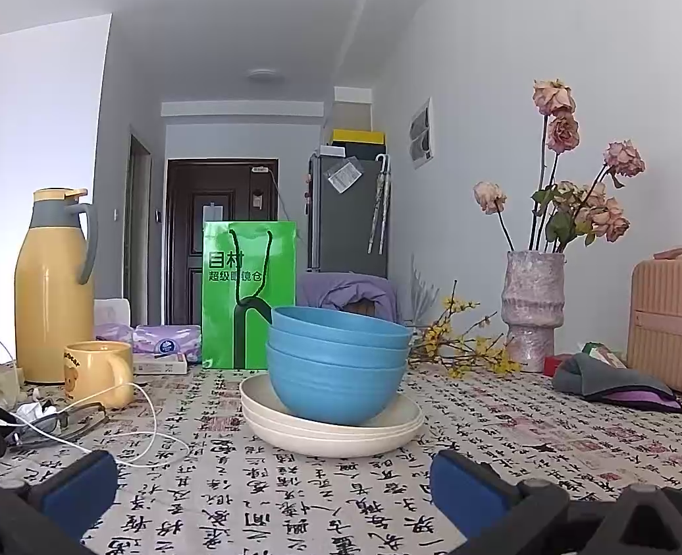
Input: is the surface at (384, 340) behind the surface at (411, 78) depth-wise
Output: No
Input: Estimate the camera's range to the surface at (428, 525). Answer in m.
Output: 0.31 metres
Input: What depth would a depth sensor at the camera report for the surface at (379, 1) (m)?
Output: 2.66 metres
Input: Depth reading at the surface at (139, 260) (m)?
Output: 4.17 metres
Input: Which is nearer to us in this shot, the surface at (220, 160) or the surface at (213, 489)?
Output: The surface at (213, 489)
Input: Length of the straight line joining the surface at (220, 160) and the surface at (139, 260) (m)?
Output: 1.48 metres
